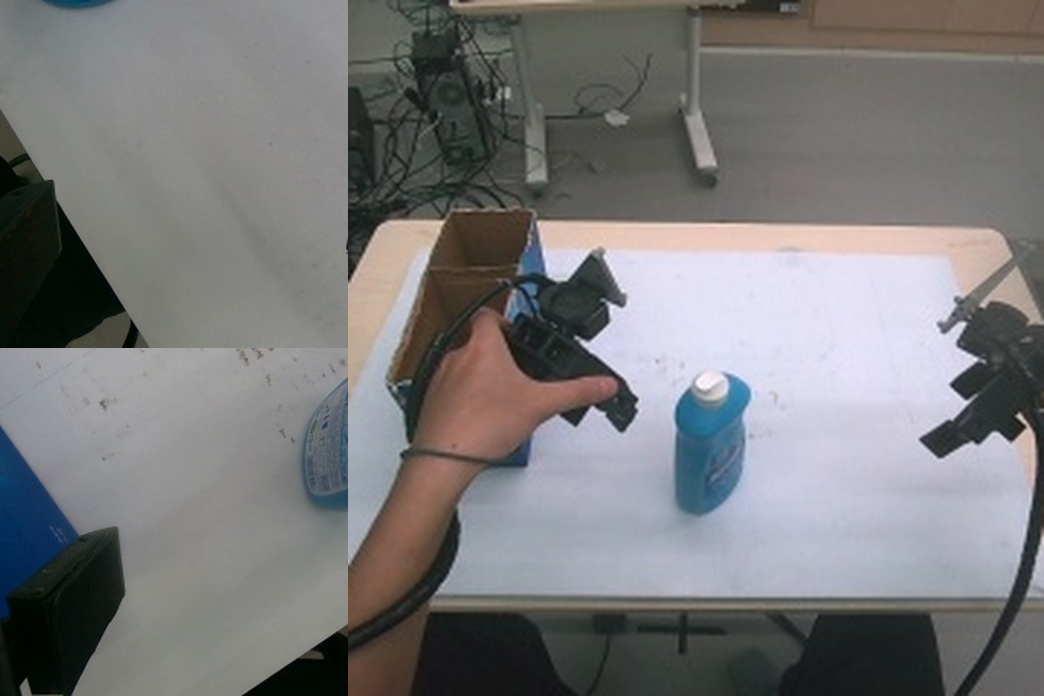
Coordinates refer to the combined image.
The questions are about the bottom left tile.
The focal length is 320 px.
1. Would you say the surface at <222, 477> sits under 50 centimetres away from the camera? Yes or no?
yes
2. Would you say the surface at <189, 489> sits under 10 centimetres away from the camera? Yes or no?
no
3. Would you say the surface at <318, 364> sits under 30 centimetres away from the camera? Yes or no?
yes
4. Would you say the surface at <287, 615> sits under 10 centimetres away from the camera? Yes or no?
no
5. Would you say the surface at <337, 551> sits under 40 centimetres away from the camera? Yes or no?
yes
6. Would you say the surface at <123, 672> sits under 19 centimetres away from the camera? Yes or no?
no
